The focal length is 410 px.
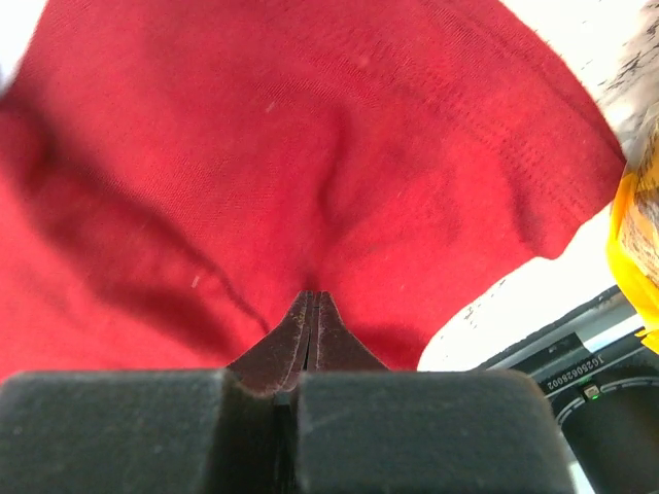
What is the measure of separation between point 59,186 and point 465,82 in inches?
5.35

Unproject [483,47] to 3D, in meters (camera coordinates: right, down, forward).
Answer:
(0.045, -0.060, 0.120)

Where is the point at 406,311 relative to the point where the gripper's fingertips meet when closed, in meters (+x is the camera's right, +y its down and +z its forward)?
(0.040, 0.009, 0.034)

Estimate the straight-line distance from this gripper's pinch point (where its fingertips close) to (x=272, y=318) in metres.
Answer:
0.040

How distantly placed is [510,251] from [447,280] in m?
0.028

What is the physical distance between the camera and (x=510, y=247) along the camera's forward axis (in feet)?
0.548

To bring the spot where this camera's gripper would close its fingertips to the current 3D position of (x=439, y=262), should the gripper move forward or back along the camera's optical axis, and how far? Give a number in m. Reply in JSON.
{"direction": "forward", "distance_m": 0.020}

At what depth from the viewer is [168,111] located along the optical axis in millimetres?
123

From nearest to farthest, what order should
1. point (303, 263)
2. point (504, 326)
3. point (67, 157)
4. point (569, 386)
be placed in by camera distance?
point (67, 157)
point (303, 263)
point (504, 326)
point (569, 386)

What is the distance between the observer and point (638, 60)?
127 mm

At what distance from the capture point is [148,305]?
16.4 centimetres

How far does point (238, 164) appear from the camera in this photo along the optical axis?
0.136 metres

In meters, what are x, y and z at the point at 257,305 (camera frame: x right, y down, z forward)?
(-0.032, 0.024, 0.176)

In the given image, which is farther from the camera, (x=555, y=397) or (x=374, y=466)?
(x=555, y=397)

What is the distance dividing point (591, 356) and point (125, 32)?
0.862ft

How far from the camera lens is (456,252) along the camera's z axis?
6.56 inches

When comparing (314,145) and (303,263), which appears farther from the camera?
(303,263)

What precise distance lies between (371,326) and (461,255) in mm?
52

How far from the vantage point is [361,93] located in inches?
4.90

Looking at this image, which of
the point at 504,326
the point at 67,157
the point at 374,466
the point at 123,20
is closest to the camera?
the point at 374,466

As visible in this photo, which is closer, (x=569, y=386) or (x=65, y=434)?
(x=65, y=434)

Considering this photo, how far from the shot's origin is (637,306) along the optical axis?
0.169 metres

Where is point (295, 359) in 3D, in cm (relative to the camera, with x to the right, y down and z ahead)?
(-0.8, 2.3, 8.5)

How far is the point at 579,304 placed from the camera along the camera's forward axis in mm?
197

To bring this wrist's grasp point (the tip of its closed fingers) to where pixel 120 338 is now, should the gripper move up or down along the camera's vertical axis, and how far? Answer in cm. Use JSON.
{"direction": "down", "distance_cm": 2.0}

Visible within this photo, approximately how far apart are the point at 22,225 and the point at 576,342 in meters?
0.256
